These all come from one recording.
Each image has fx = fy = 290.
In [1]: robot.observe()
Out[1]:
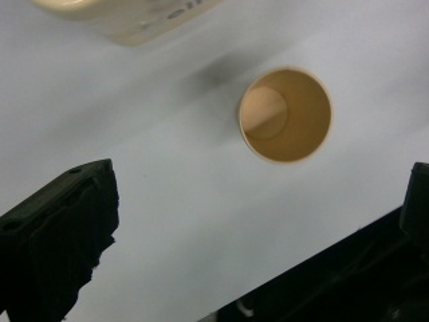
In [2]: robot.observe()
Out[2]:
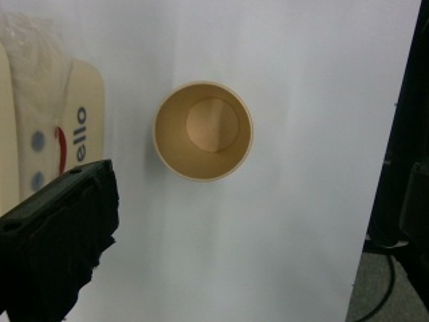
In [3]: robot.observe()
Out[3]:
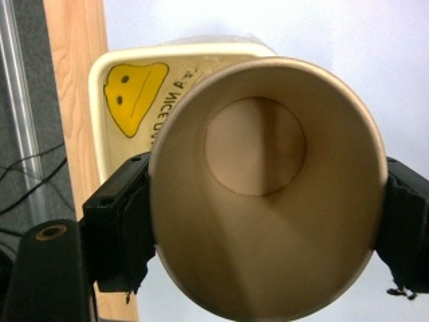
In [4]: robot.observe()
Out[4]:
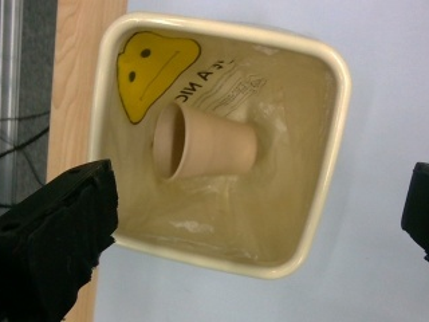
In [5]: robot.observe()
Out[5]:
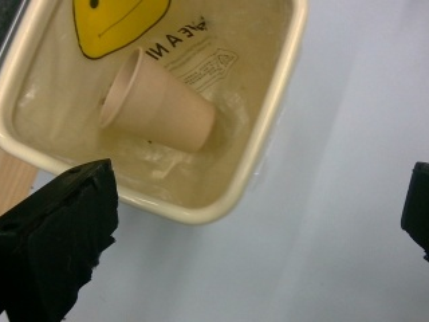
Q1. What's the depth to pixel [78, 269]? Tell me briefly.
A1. About 7.4 cm.

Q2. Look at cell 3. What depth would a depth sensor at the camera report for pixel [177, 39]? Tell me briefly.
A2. Approximately 34.4 cm.

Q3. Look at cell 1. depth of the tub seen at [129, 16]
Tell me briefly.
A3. It's 17.8 cm away.

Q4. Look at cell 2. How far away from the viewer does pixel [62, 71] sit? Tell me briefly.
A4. About 22.1 cm.

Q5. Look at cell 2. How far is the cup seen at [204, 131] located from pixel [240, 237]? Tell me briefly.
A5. Around 12.1 cm, point to point.

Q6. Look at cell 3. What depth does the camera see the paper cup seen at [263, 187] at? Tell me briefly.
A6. About 15.1 cm from the camera.

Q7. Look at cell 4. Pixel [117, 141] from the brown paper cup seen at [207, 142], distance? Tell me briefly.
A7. They're about 6.9 cm apart.

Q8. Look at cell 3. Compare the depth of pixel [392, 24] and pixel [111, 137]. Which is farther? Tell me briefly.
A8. My answer is pixel [392, 24].

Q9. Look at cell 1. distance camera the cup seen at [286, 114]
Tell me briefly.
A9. The cup seen at [286, 114] sits about 29.6 cm away.

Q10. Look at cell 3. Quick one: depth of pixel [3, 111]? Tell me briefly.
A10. 117.5 cm, roughly.

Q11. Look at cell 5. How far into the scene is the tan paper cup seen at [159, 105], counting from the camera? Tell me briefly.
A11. Approximately 22.6 cm.

